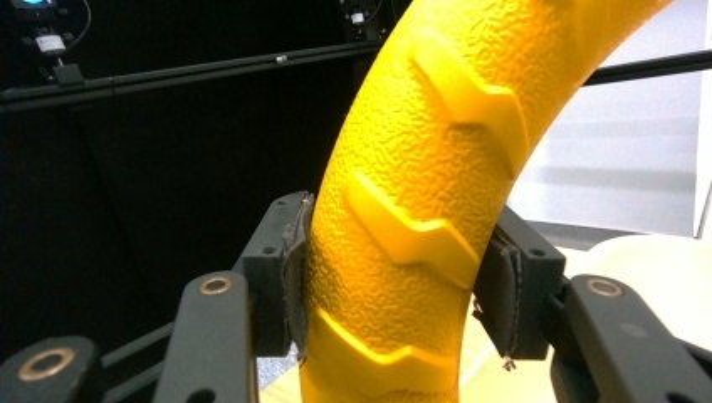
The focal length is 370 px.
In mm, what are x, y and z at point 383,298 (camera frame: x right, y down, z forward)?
(6, 19, 73)

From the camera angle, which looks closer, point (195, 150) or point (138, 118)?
point (138, 118)

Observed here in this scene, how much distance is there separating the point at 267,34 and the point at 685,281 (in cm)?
117.7

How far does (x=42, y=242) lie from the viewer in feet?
2.769

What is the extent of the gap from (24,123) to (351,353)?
1.047 m

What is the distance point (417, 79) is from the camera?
0.215ft

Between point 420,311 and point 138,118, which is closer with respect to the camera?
point 420,311

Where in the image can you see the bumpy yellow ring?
[420, 193]

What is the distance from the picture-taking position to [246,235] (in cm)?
117.9

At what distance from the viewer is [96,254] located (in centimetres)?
91.9

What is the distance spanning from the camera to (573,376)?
0.067 m

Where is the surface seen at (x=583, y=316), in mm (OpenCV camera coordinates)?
(40, 20, 63)

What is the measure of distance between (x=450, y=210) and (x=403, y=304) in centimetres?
2.1

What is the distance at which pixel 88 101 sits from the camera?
795 millimetres

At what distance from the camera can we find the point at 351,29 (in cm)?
129.8

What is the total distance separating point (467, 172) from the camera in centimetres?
6.7

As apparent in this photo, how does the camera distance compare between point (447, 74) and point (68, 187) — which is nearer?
point (447, 74)

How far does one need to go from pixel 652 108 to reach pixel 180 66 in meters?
1.627
